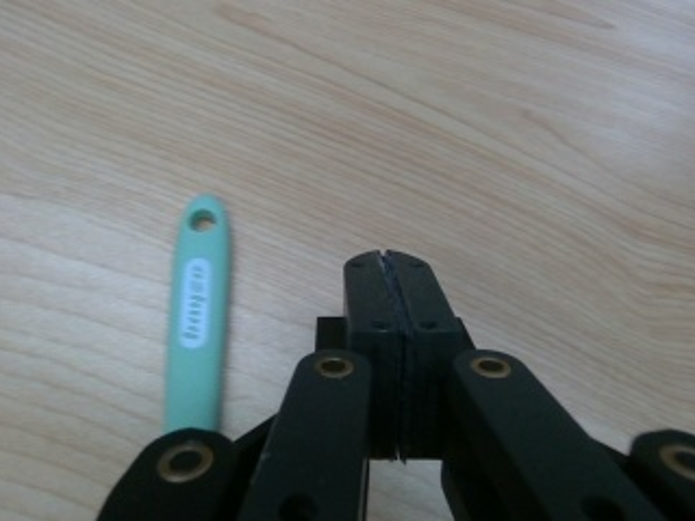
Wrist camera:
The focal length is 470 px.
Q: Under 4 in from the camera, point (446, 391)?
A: yes
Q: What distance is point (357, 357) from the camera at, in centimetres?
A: 7
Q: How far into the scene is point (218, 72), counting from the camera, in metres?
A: 0.16
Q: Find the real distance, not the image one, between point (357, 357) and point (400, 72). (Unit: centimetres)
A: 13
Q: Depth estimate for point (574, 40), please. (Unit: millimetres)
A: 183
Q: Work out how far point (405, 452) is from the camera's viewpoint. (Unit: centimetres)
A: 8
